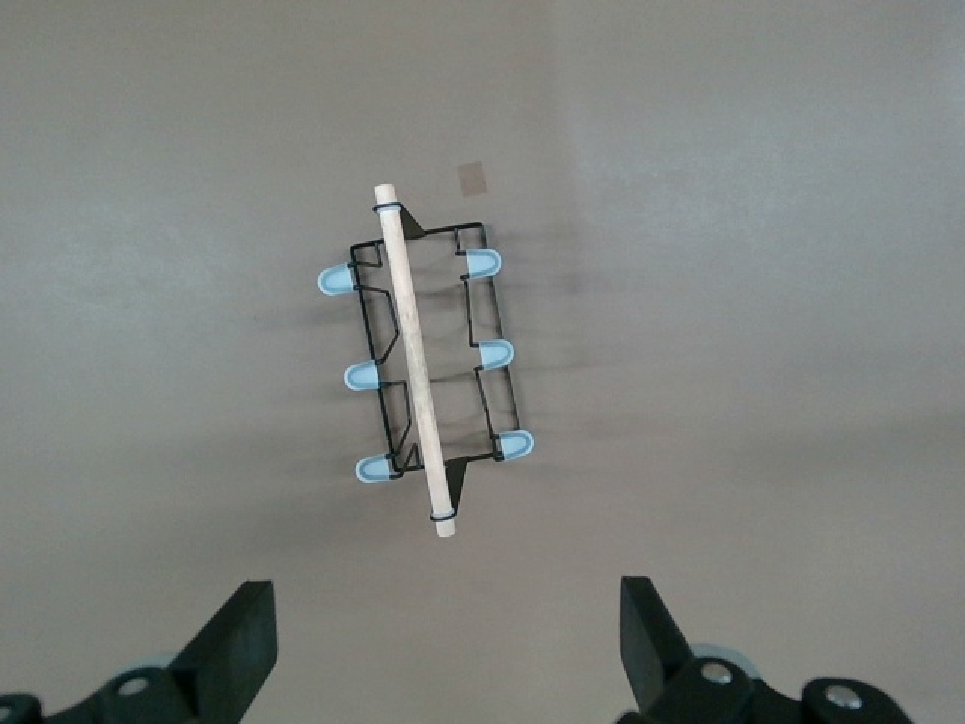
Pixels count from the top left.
Query: Please report the left/right offset of the wooden stick at 386,202 from the gripper. Roughly is fine. Write numbers in words.
Result: left by six centimetres
Query: Where does the wooden stick at 386,202 lie vertically with respect to the gripper's line of approach, according to the wrist camera? Roughly is fine. Write numbers in words.
Result: up by fifteen centimetres
Query: how far ahead along the gripper direction is the wooden stick at 386,202
Roughly is fine. Write numbers in words.
Result: twenty-four centimetres
